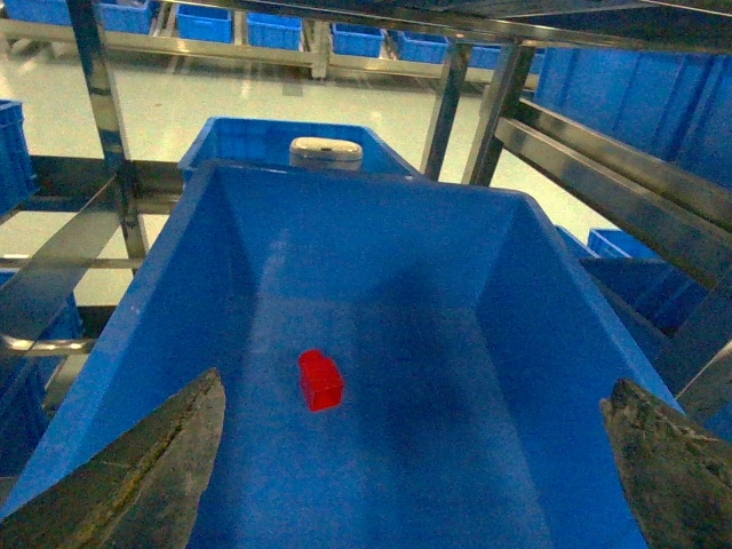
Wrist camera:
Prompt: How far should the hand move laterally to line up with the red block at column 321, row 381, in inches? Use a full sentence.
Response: The lateral move that lines the hand up with the red block at column 321, row 381 is 2.5 inches to the left.

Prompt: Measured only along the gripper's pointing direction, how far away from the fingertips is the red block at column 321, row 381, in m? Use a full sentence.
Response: The forward distance from the fingertips along the gripper's pointing direction to the red block at column 321, row 381 is 0.261 meters.

